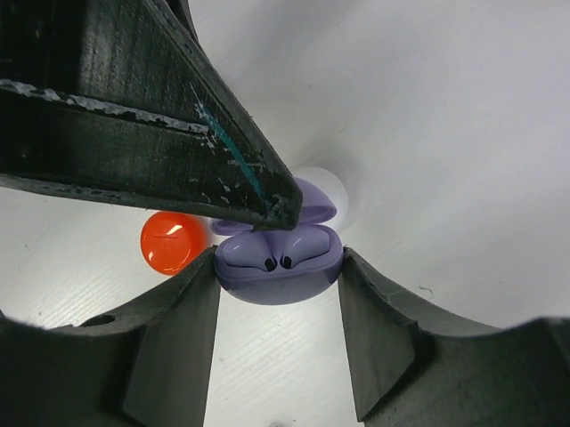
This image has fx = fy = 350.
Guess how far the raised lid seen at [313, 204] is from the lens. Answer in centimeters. The camera is 12.5 centimeters from the raised lid seen at [313, 204].
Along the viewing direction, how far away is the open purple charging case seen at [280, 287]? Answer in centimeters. About 12.9 centimeters from the camera.
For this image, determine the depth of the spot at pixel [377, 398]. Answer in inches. It's about 3.5 inches away.
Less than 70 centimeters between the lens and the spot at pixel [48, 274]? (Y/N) Y
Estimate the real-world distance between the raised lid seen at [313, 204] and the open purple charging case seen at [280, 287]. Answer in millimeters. Somewhere around 33 millimeters.
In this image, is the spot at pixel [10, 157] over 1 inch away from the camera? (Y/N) Y
